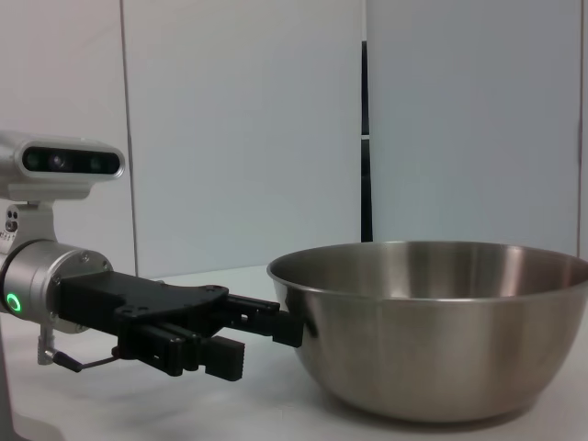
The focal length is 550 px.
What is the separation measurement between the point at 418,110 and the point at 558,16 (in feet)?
0.856

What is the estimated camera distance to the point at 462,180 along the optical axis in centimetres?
84.2

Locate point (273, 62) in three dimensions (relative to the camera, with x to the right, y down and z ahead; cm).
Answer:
(-4.3, -25.5, 89.3)

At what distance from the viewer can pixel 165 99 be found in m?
0.816

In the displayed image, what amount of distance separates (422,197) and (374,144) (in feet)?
0.481

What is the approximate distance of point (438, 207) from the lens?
891 mm

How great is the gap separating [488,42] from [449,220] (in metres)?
0.266

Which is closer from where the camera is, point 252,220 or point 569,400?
point 569,400

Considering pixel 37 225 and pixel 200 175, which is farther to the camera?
pixel 200 175

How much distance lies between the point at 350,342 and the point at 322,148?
2.102 feet

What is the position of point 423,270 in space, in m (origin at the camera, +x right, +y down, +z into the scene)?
(0.116, 0.046, 0.526)

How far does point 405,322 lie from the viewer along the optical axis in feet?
1.090

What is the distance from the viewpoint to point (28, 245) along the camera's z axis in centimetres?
38.3

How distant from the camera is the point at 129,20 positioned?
774 mm

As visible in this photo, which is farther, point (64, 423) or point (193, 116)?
point (193, 116)

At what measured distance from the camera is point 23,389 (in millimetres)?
464

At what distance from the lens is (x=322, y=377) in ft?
1.295

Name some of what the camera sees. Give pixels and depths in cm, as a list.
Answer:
- bowl (441, 331): 32.9 cm
